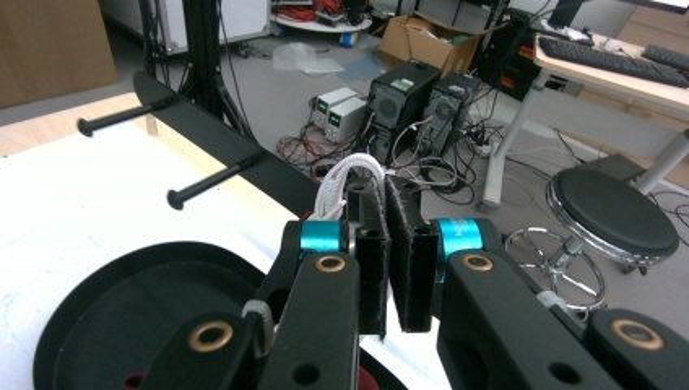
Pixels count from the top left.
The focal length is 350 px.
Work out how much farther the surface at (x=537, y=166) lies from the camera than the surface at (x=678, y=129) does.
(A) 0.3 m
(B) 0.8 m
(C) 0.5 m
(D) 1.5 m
C
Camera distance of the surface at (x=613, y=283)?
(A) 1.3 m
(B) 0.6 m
A
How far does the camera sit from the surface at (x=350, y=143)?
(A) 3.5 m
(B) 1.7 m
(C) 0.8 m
B
